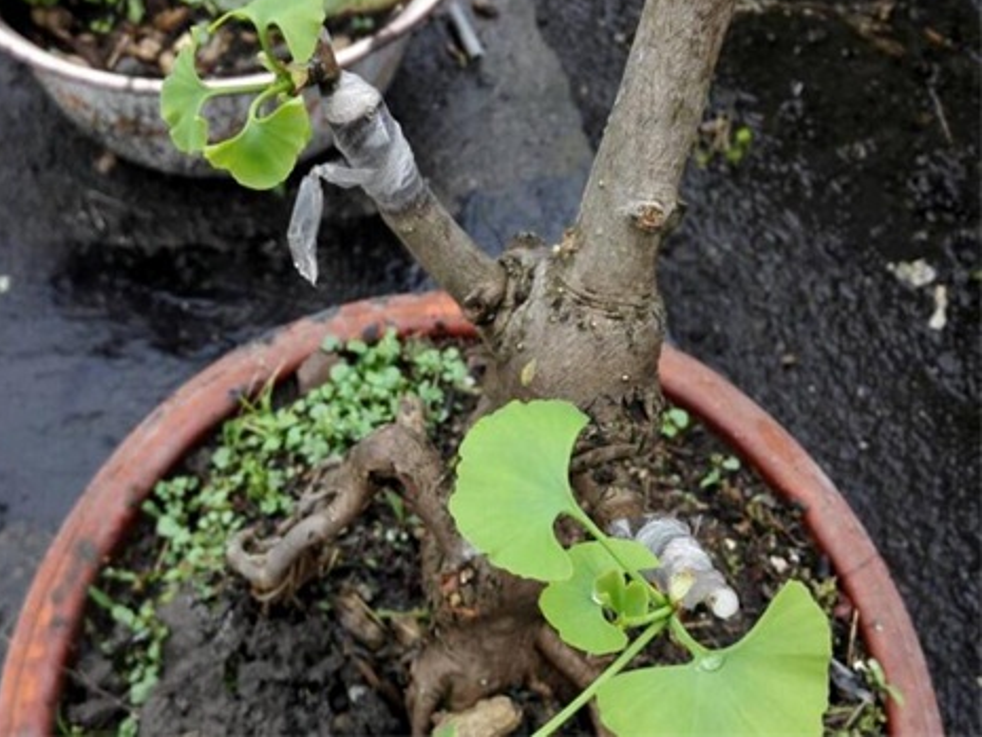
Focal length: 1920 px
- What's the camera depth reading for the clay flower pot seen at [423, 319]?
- 85.8 centimetres
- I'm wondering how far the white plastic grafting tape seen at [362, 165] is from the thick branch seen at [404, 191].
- 2.1 centimetres
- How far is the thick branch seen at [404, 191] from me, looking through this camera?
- 60.1 centimetres
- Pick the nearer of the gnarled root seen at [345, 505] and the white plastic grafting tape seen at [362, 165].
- the white plastic grafting tape
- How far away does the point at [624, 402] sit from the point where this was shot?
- 64.3 centimetres
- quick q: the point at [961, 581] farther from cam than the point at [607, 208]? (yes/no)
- yes
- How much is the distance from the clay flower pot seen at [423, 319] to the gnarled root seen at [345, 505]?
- 14.8 centimetres
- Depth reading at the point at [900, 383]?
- 104.1 centimetres
